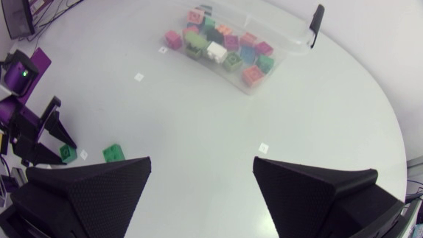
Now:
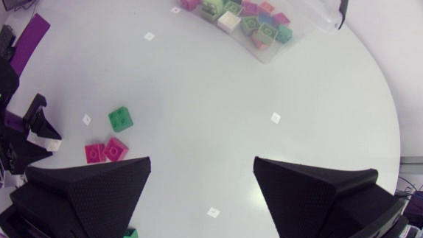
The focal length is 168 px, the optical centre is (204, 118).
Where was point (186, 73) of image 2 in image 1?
[173, 111]
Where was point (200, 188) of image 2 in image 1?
[190, 220]
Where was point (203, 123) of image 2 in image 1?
[190, 158]
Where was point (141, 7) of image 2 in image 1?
[132, 47]
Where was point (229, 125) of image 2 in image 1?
[216, 159]
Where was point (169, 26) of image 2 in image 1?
[157, 66]
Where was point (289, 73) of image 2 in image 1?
[276, 101]
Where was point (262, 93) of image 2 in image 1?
[248, 124]
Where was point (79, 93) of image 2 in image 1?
[77, 130]
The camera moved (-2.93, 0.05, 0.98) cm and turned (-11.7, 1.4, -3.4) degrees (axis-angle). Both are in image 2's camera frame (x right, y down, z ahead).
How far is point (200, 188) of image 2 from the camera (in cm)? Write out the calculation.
Match in image 1: (190, 220)
Lens distortion: too large to triangulate
Depth: about 25.6 cm
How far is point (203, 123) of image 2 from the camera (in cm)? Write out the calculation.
Match in image 1: (190, 158)
Lens distortion: small
With the camera's turn undone = (190, 158) rotated by (11.7, -1.4, 3.4) degrees = (185, 122)
Shift in x = 185 - 203 = -18 px
Pixels from centre = 185 - 204 = -19 px
Depth = (focal length * move right - pixels from centre * move ahead) / shift = (168 * (-2.93) - (-19) * 0.98) / (-18) = (-492.24 - (-18.62)) / (-18) = -473.62 / (-18) = 26.3 cm
